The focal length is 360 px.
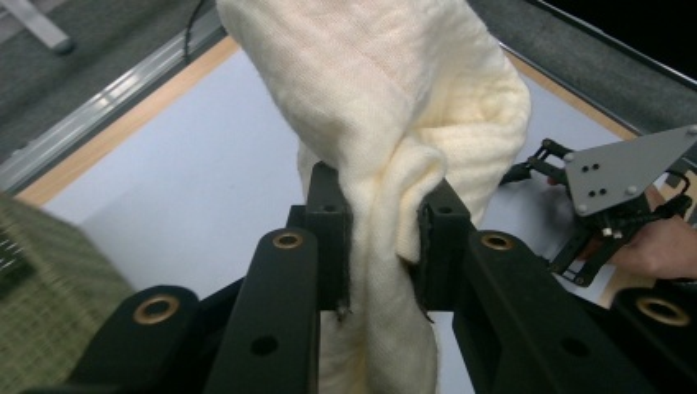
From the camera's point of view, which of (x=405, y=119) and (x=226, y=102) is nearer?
(x=405, y=119)

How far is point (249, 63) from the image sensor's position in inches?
17.31

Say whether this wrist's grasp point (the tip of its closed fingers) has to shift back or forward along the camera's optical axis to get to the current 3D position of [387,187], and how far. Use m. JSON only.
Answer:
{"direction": "back", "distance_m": 0.020}

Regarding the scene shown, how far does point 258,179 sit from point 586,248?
1.085 ft

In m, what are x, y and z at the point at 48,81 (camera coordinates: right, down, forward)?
(-0.964, -0.373, 1.137)

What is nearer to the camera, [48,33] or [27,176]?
[27,176]

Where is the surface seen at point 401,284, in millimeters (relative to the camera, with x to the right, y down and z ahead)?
(14, 23, 92)

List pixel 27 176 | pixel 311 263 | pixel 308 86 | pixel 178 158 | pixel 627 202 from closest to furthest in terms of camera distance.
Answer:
1. pixel 311 263
2. pixel 308 86
3. pixel 627 202
4. pixel 178 158
5. pixel 27 176

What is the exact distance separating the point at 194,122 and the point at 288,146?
11.2 centimetres

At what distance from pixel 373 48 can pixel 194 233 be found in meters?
0.326

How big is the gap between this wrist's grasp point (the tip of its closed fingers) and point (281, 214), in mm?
279

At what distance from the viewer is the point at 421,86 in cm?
10.1

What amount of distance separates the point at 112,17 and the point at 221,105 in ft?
3.905

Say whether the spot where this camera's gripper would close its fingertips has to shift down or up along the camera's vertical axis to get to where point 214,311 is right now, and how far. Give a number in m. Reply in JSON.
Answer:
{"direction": "down", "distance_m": 0.020}

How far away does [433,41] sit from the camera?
103 mm

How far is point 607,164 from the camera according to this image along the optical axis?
10.93 inches

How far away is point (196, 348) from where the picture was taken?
0.060 metres

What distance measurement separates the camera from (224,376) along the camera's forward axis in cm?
4.7

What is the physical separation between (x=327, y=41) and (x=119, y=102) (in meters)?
1.305

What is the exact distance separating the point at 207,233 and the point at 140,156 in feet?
0.394

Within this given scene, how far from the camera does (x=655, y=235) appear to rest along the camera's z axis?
305 mm

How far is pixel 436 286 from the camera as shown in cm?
8.8

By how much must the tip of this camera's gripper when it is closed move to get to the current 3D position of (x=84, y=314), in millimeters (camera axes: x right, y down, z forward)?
(-177, 72, 112)

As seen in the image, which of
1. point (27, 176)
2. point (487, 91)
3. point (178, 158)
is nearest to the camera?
point (487, 91)

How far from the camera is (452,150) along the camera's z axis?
0.120 meters

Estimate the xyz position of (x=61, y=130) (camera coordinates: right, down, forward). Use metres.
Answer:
(-0.882, -0.206, 1.087)
